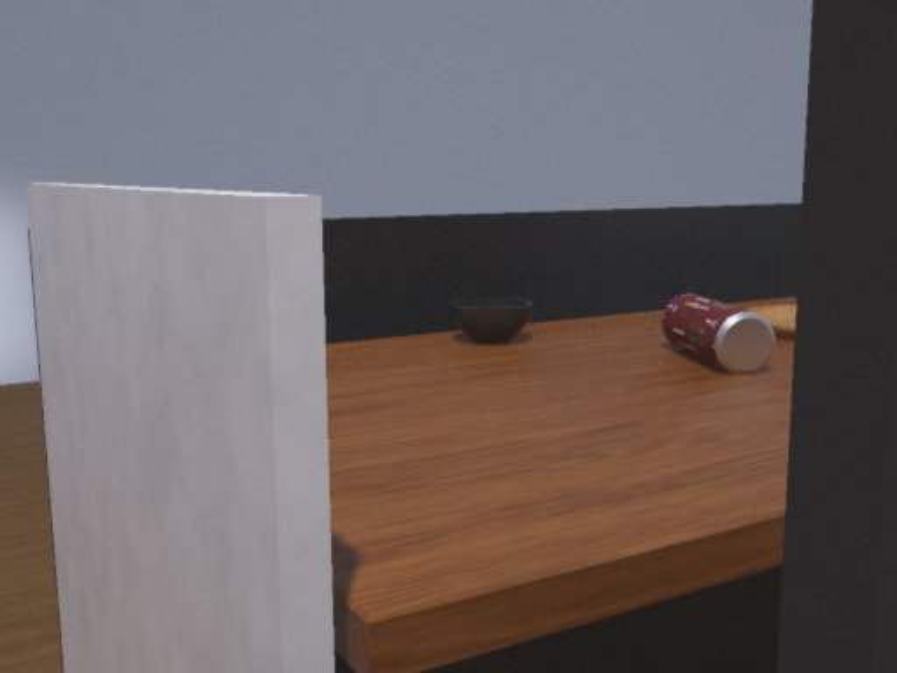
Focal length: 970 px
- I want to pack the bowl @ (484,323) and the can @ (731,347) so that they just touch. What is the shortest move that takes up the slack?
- 127 millimetres
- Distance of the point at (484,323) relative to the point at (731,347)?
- 241 millimetres
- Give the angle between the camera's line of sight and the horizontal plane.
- 10 deg
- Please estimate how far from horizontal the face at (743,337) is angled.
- 90 deg
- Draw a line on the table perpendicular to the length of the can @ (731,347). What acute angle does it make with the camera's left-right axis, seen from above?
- 8 deg
